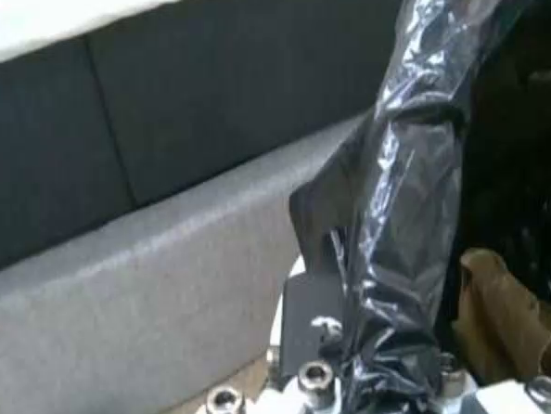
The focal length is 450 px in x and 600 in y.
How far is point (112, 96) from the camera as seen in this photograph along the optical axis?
385mm

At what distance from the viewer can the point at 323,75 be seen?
17.80 inches

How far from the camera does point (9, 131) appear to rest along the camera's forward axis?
36.2cm

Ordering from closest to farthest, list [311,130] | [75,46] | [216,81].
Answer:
[75,46] < [216,81] < [311,130]

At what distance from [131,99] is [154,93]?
0.064ft

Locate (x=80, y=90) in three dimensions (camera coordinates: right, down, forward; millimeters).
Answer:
(-156, -69, 374)

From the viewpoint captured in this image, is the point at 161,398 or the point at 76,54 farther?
the point at 161,398

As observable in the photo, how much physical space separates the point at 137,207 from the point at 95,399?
16.6cm

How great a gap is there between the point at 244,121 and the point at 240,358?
0.698 feet

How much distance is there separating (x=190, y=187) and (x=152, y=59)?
4.04 inches

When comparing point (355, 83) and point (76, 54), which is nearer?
point (76, 54)

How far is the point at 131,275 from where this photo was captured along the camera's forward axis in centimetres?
42.4

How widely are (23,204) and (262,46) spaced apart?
0.228m

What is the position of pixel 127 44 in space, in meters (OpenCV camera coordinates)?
(-0.118, -0.096, 0.373)

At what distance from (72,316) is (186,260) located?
0.111 m

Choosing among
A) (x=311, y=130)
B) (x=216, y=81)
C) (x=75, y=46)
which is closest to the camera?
(x=75, y=46)

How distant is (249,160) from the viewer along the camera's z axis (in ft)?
1.522

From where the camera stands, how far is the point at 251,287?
491 mm

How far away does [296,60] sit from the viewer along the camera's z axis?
434 millimetres

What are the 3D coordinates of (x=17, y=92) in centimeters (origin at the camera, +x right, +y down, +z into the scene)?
(-19.6, -6.4, 35.4)

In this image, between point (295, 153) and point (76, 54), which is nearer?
point (76, 54)

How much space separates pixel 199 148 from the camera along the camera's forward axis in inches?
17.16

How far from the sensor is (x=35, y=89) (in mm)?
359
